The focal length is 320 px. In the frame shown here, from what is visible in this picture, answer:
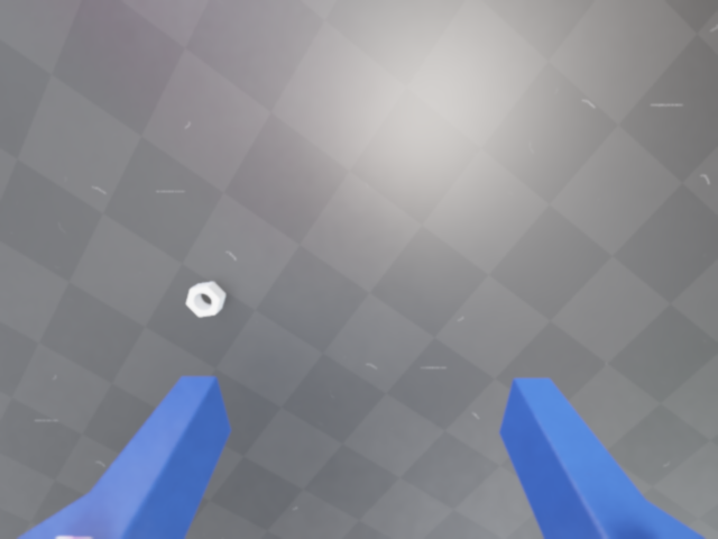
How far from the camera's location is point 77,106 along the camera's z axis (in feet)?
0.622

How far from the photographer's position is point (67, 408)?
246 millimetres

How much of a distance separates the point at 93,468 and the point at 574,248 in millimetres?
401

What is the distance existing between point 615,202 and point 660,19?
0.098 m

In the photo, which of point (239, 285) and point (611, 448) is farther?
point (611, 448)

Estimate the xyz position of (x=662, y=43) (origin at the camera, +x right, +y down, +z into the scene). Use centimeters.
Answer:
(16.8, -12.5, 17.8)

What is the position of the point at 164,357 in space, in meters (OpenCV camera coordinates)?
(-0.141, 0.064, 0.233)

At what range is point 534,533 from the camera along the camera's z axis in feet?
0.903

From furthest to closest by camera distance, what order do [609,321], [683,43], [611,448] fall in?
[611,448], [609,321], [683,43]

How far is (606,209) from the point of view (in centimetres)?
20.2

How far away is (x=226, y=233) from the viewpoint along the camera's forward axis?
0.684 feet

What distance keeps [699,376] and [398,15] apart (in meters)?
0.318

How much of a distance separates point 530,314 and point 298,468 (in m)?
0.214

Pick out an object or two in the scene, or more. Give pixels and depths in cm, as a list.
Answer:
- nut (201, 304): 21.7 cm

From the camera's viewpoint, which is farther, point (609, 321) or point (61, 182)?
point (609, 321)

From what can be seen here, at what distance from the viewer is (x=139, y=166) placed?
0.198 metres

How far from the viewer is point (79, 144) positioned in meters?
0.195

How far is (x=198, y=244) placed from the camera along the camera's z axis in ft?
0.692
